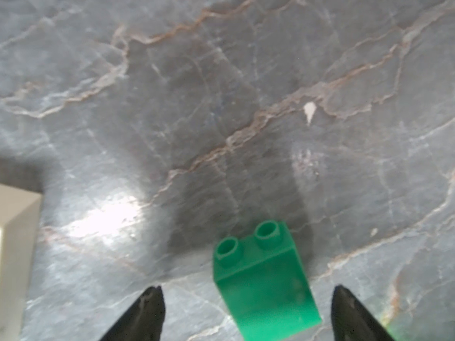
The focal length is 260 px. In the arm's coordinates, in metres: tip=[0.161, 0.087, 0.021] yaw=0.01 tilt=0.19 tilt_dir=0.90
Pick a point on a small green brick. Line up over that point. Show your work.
Small green brick: pixel (265, 284)
Spot straight below the gripper: (253, 298)
Offset right in the image ≈ 0.005 m
Offset up in the image ≈ 0.006 m
Image right, in the arm's axes = (cos(yaw), sin(yaw)) = (cos(0.01), sin(0.01)) = (1.000, 0.010)
Image up, in the arm's axes = (-sin(yaw), cos(yaw)) = (-0.010, 1.000)
Move = offset right × image right + offset up × image up = 0.005 × (1.000, 0.010) + 0.006 × (-0.010, 1.000) = (0.005, 0.006) m
Target = tip + move = (0.161, 0.087) + (0.005, 0.006) = (0.166, 0.093) m
Length of the move = √(0.005² + 0.006²) = 0.008 m
Lined up before moving (within 0.02 m)? 0.008 < 0.02, so yes
